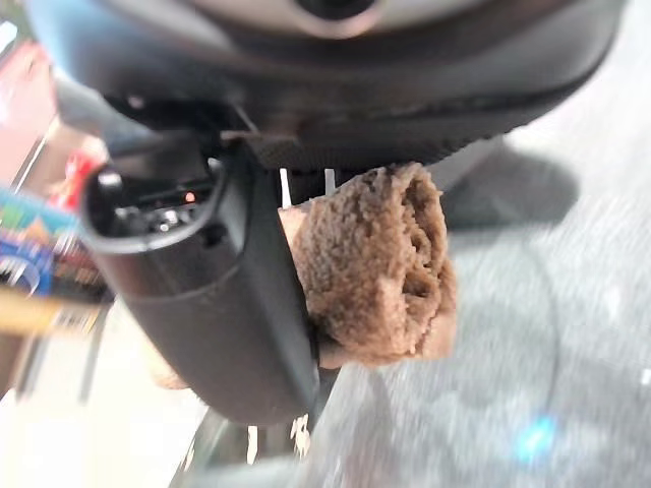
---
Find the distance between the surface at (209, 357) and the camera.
0.072 metres
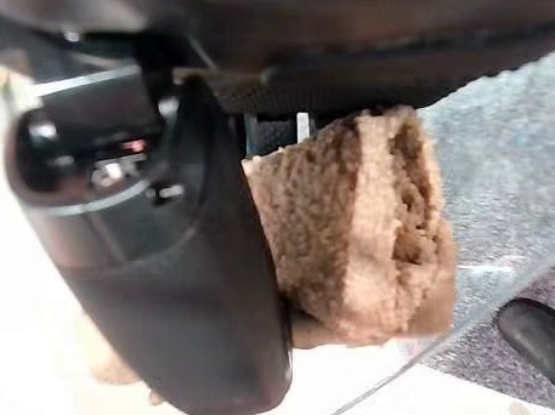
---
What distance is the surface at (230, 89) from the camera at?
0.069 metres
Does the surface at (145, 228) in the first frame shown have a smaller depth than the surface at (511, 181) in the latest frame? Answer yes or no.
yes
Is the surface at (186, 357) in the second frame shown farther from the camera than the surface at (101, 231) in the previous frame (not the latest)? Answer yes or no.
yes
